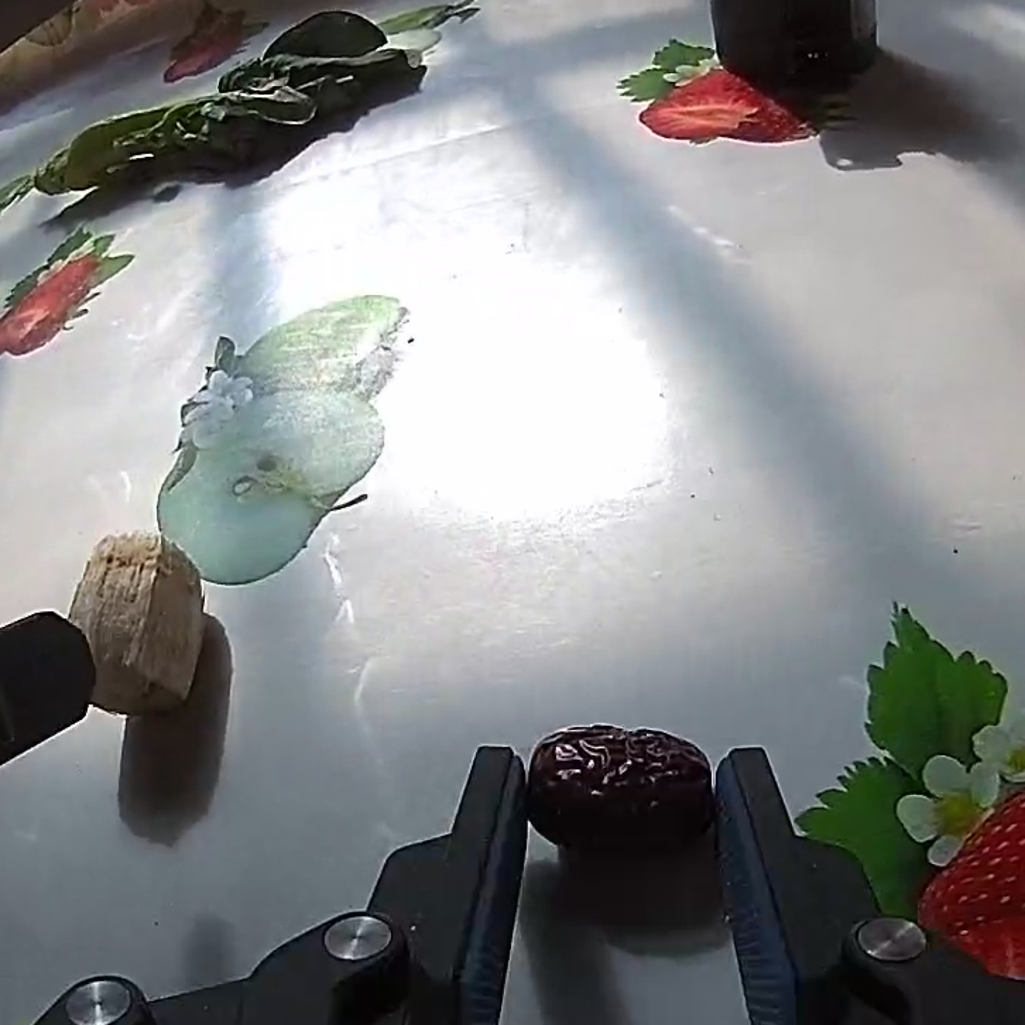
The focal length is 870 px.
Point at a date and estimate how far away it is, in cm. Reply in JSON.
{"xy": [621, 788], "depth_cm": 11.5}
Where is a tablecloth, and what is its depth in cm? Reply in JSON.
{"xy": [626, 449], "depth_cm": 17.2}
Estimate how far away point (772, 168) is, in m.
0.22
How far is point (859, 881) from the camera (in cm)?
9.1
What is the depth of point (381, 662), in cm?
15.4
